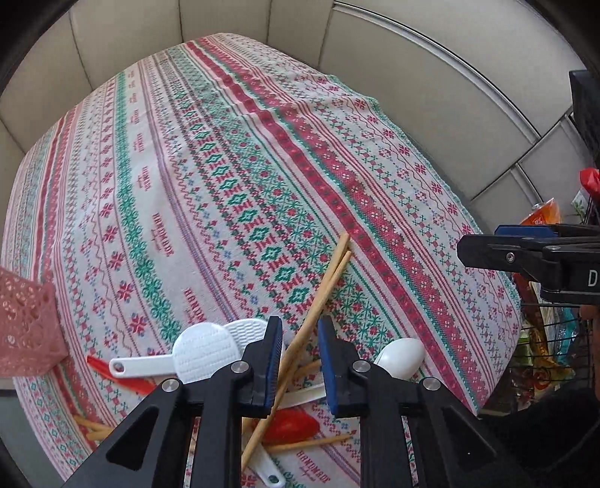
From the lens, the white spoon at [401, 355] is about 15.1 cm away.
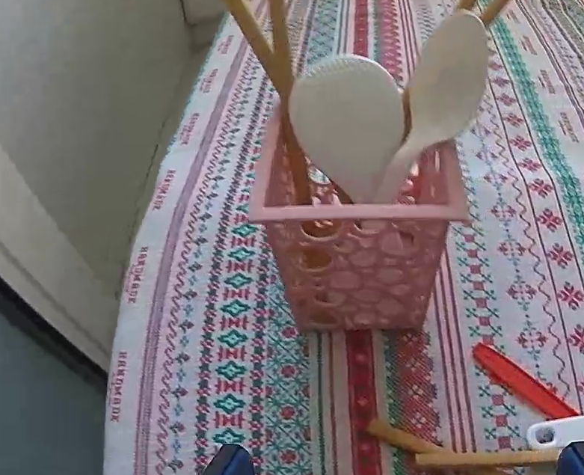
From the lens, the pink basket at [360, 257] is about 18.5 cm away.
